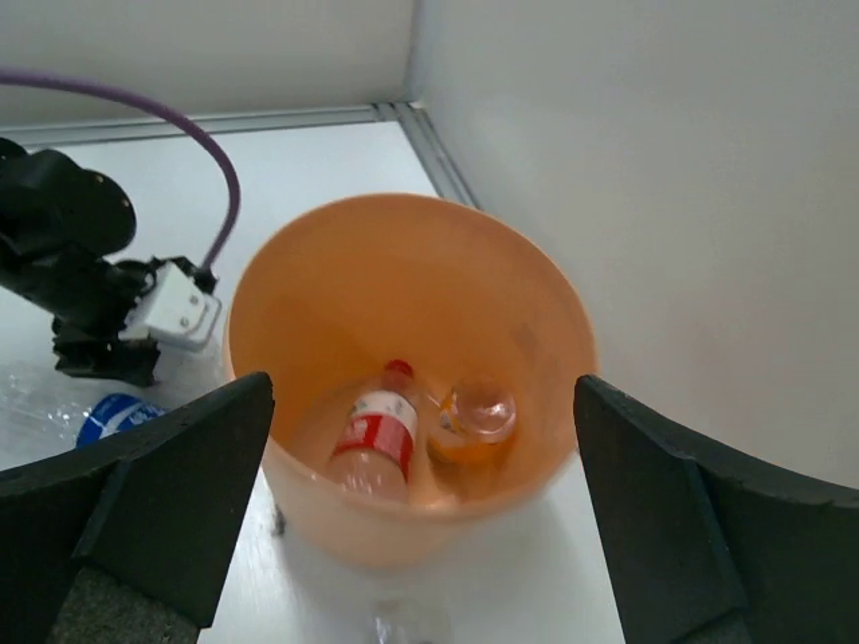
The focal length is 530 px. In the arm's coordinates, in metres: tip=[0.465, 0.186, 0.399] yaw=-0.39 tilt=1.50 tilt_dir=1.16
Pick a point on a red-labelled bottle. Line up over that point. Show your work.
Red-labelled bottle: pixel (371, 438)
Going straight down, the gripper lands at: (331, 592)
Error right in the picture ≈ 0.010 m
Error up in the picture ≈ 0.085 m
Picture right, in the arm's axes = (cos(yaw), sin(yaw)) = (cos(-0.39), sin(-0.39)) = (0.925, -0.380)
Picture up, in the arm's axes = (-sin(yaw), cos(yaw)) = (0.380, 0.925)
Move = error right · picture right + error up · picture up = 0.010 · (0.925, -0.380) + 0.085 · (0.380, 0.925) = (0.042, 0.075) m
Goal = tip + move = (0.465, 0.186) + (0.042, 0.075) = (0.507, 0.261) m
Distance to move = √(0.042² + 0.075²) = 0.086 m
Lined up before moving (within 0.02 m)? 0.086 ≥ 0.02, so no
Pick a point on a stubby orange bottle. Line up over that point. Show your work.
Stubby orange bottle: pixel (478, 413)
Going straight down, the gripper lands at: (331, 592)
Error right in the picture ≈ 0.102 m
Error up in the picture ≈ 0.126 m
Picture right, in the arm's axes = (cos(yaw), sin(yaw)) = (cos(-0.39), sin(-0.39)) = (0.925, -0.380)
Picture up, in the arm's axes = (-sin(yaw), cos(yaw)) = (0.380, 0.925)
Move = error right · picture right + error up · picture up = 0.102 · (0.925, -0.380) + 0.126 · (0.380, 0.925) = (0.142, 0.078) m
Goal = tip + move = (0.465, 0.186) + (0.142, 0.078) = (0.607, 0.264) m
Distance to move = √(0.142² + 0.078²) = 0.162 m
Lined up before moving (within 0.02 m)? 0.162 ≥ 0.02, so no
